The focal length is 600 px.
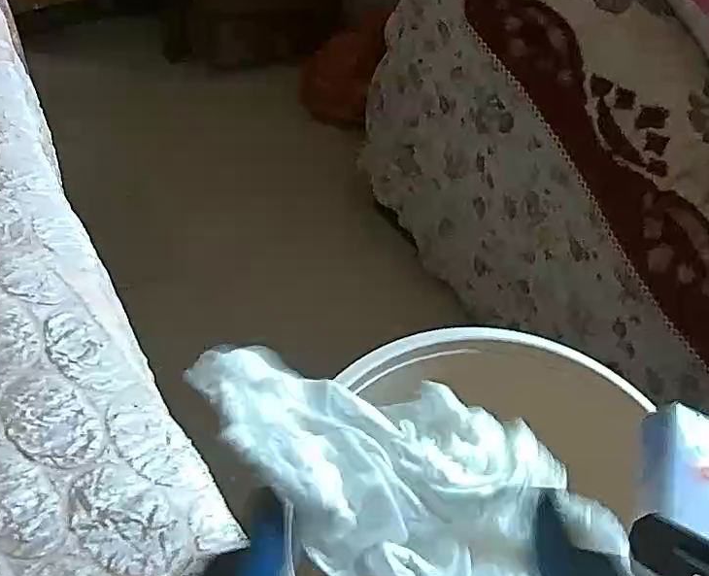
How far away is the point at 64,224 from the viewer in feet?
0.833

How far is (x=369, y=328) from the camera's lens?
842mm

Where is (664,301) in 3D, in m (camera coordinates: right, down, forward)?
(0.291, 0.008, 0.508)

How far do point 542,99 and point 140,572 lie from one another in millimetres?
580

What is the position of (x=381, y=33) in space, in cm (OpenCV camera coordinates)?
(4.6, -52.7, 115.3)

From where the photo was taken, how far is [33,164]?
277mm

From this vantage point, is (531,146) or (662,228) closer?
(662,228)

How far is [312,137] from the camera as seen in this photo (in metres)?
1.145

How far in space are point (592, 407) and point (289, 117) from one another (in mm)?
971

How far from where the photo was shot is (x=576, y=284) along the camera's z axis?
2.100 ft

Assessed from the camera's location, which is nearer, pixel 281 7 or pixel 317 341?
pixel 317 341

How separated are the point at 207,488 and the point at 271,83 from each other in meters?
1.219

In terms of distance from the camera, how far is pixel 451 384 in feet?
1.220

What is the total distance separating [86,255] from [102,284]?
0.061ft

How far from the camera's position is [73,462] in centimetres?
17.3

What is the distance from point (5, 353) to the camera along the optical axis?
196 millimetres

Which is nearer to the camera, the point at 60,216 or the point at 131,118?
the point at 60,216
